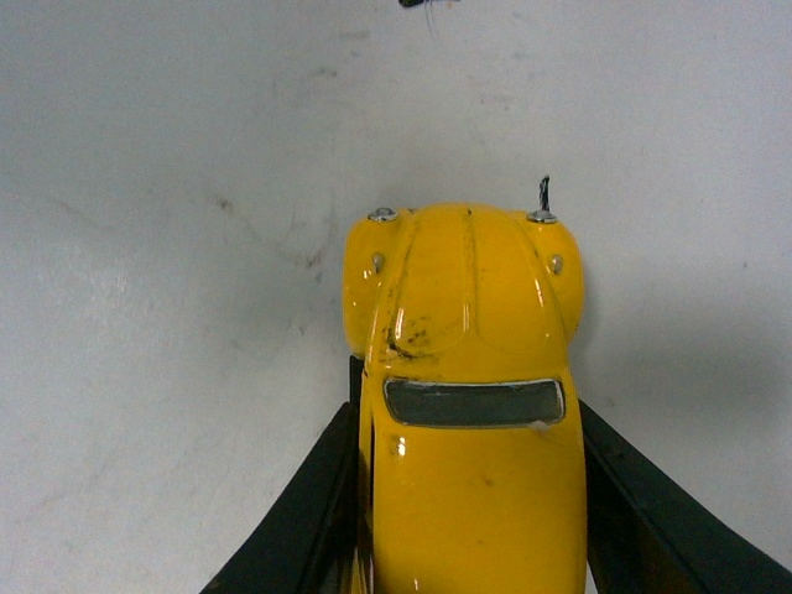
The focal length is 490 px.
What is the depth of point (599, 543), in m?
0.08
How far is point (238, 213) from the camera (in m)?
0.11
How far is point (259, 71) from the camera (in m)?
0.11
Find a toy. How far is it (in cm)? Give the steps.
Pixel: (468, 408)
Endpoints: (362, 389), (572, 385)
Span in pixels = √((572 − 362)² + (389 − 385)²) = 210 px
True span ≈ 3.5 cm
Distance from the camera = focal length × true span ÷ span in pixels = 490 × 3.5 ÷ 210 = 8.2 cm
